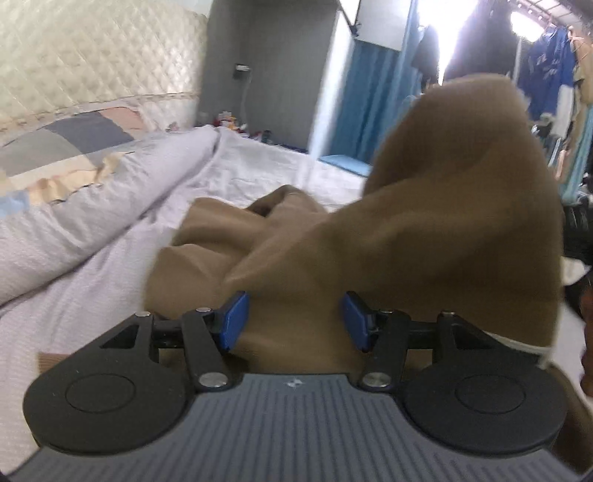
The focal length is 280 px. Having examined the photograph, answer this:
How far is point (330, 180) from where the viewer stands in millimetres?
753

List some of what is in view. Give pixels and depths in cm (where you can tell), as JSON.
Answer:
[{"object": "patchwork pillow", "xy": [56, 148]}, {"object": "white bed sheet", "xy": [111, 297], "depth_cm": 25.5}, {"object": "rolled pale duvet", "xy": [93, 208], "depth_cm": 29.9}, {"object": "large brown garment", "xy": [426, 230]}]

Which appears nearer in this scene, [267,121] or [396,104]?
[267,121]

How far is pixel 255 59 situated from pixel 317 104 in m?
0.439

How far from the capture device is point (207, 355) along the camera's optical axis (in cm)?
7.0

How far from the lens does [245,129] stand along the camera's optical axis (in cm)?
145.9

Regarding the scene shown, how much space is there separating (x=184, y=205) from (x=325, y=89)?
48.24 inches

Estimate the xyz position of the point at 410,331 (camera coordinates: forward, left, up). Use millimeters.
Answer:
(87, -39, -33)

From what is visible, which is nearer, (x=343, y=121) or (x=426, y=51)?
(x=426, y=51)

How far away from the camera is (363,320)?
0.349 feet

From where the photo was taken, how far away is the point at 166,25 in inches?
27.39

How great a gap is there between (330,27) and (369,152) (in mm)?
1160

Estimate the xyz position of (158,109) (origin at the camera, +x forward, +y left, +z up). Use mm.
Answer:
(842, 495, 449)

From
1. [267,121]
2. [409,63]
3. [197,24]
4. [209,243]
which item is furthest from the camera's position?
[409,63]

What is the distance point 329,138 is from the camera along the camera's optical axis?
6.492 feet

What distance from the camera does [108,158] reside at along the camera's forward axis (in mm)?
391

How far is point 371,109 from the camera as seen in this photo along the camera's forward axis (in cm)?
201.4

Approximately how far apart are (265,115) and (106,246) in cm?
131.2
